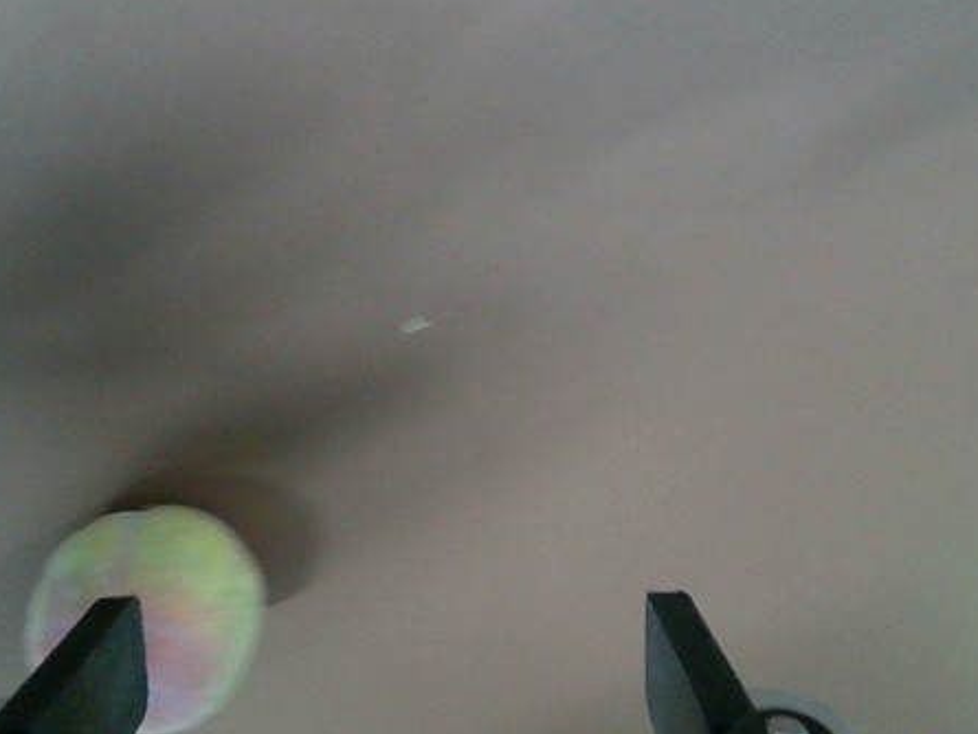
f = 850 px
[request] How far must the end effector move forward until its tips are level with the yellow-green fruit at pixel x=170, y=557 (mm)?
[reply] 125
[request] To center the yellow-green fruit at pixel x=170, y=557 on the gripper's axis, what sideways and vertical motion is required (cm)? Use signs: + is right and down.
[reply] (-8.5, 4.4)
